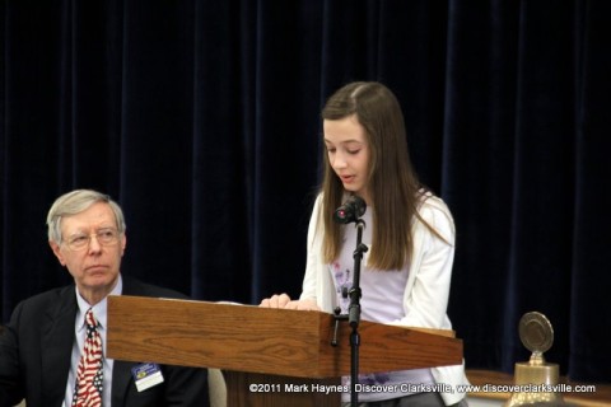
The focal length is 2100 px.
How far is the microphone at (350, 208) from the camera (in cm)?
489.1
